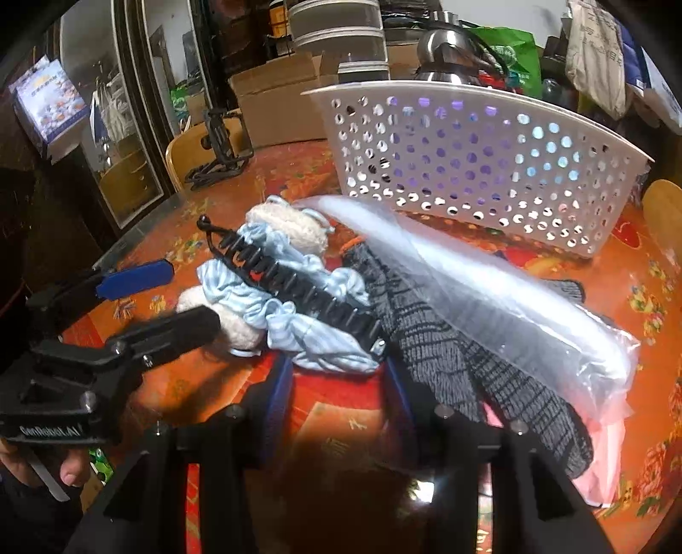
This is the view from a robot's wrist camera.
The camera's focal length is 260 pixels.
Prompt: I'd like the distance from the camera to pixel (429, 379).
Response: 0.099 m

Prompt: Pixel (261, 148) closer than 1 m to the lens?
Response: Yes

Prompt: the camera and pixel (474, 239) less than 0.3 m apart?
Response: Yes

Prompt: i need the depth for pixel (440, 177)
Response: 0.174 m

